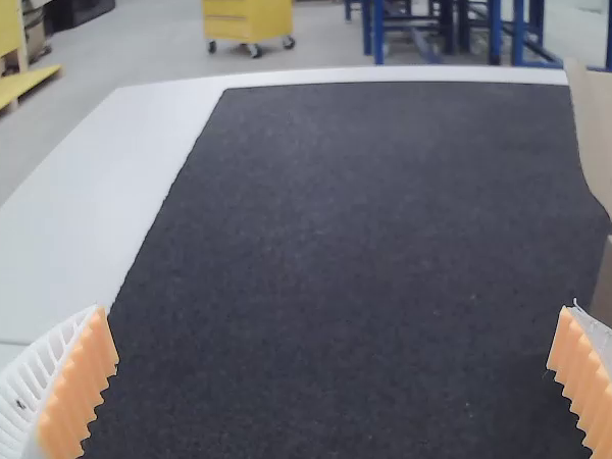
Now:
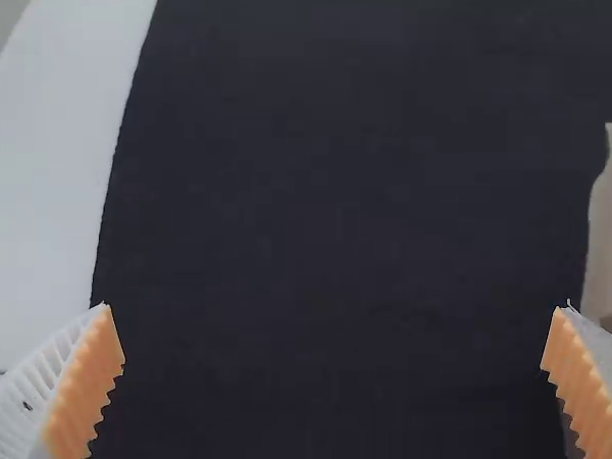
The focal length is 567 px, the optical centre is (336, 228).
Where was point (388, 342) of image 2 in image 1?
[407, 297]
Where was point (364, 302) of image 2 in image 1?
[384, 270]
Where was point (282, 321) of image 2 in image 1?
[299, 282]
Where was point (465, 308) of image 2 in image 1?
[487, 275]
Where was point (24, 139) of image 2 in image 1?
[71, 170]
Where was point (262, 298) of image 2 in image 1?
[282, 266]
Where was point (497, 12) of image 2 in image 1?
[512, 103]
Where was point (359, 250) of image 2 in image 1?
[381, 236]
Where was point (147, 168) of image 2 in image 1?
[184, 187]
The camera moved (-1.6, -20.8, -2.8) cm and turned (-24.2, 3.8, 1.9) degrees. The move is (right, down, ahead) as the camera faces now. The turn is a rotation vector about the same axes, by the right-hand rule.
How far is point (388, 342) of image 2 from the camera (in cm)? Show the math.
Same point in image 1: (407, 297)
Lens distortion: small
Without the rotation = (407, 297) rotated by (24.2, -3.8, -1.9) degrees = (369, 50)
Disparity in y = 50 - 342 = -292 px
Pixels from centre = 50 - 228 = -178 px
Depth = (focal length * move down - pixels from centre * move ahead) / disparity = (567 * (-20.8) - (-178) * (-2.8)) / (-292) = (-11793.6 - 498.4) / (-292) = -12292 / (-292) = 42.1 cm
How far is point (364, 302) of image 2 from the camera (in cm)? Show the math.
Same point in image 1: (384, 270)
Lens distortion: small
Without the rotation = (384, 270) rotated by (24.2, -3.8, -1.9) degrees = (345, 21)
Disparity in y = 21 - 302 = -281 px
Pixels from centre = 21 - 228 = -207 px
Depth = (focal length * move down - pixels from centre * move ahead) / disparity = (567 * (-20.8) - (-207) * (-2.8)) / (-281) = (-11793.6 - 579.6) / (-281) = -12373.2 / (-281) = 44.0 cm
